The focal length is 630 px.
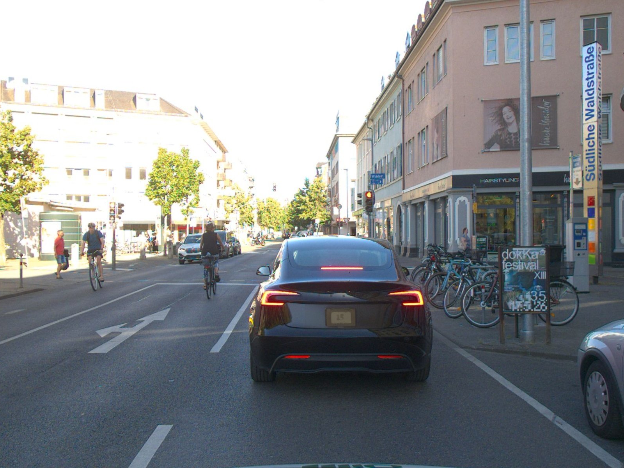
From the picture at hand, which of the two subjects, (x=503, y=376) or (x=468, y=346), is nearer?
(x=503, y=376)

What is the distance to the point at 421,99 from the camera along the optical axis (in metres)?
34.4

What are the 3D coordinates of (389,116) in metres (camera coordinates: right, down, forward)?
(5.59, -8.08, 45.30)

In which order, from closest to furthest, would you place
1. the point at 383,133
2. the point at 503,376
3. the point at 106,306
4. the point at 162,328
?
the point at 503,376 < the point at 162,328 < the point at 106,306 < the point at 383,133

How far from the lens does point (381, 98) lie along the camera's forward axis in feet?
154

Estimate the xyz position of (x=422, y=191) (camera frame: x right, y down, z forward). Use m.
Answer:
(5.87, -2.16, 33.28)

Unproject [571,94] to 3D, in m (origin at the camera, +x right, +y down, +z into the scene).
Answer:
(10.67, -5.48, 25.78)

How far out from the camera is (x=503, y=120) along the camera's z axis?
87.6ft

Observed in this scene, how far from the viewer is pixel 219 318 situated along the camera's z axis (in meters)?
11.2

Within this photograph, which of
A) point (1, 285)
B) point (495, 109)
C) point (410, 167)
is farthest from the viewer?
point (410, 167)

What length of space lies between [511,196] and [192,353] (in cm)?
2379

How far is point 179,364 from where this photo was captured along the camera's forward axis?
733 centimetres

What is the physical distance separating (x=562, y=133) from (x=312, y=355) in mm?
23255

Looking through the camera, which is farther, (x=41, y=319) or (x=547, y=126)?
(x=547, y=126)

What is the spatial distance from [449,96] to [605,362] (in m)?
24.6

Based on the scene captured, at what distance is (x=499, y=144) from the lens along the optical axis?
87.7ft

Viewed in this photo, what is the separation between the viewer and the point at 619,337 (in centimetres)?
465

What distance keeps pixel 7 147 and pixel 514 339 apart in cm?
3154

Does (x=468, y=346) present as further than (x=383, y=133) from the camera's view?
No

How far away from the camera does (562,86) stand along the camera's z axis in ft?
85.0

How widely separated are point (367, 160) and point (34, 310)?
47901 millimetres

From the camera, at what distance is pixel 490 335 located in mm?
9167

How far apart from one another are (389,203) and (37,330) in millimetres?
37109
